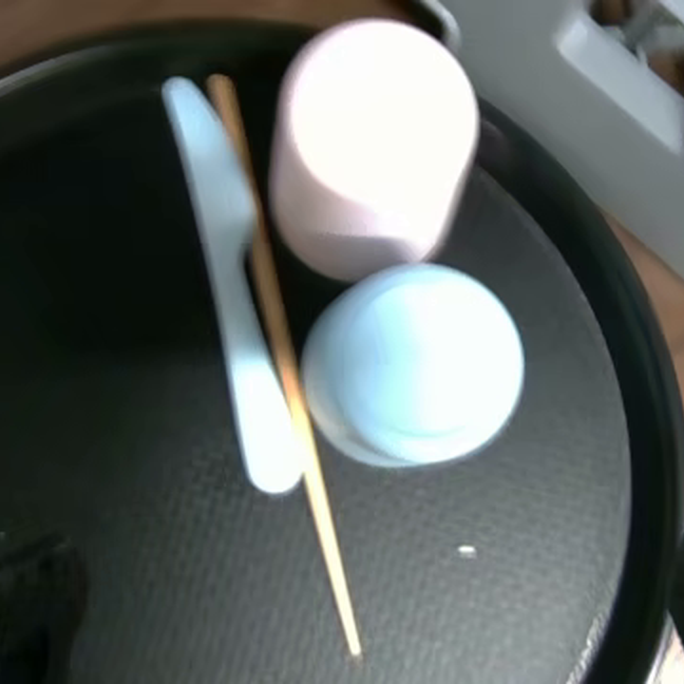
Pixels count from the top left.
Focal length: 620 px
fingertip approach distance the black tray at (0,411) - 5.2 inches
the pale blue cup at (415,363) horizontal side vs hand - right
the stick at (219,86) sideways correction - 2.6 inches to the left
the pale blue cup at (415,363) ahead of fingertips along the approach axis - 3.2 inches
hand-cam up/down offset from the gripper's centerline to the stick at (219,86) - 2.2 inches up
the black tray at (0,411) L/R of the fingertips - left
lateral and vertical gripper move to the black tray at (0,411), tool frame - 5.8 inches to the left; 2.2 inches down
